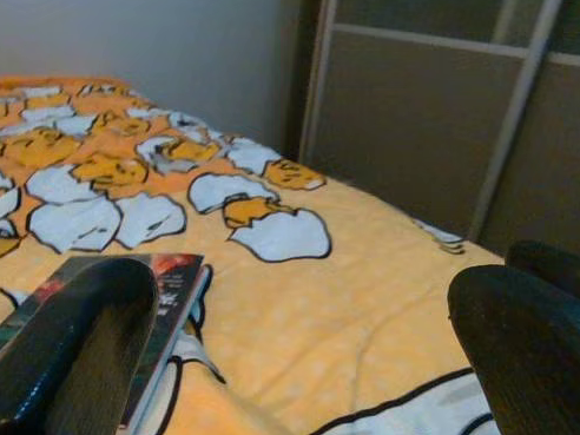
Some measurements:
If I'm looking through this camera, how far away is pixel (85,424)? [cm]

6.8

If I'm looking through this camera, how far away is pixel (395,259)? [cm]

55.0

If I'm looking through this camera, how far away is pixel (184,390)? [cm]

30.3

If I'm looking through this camera, how far away is pixel (256,264)? [cm]

50.4

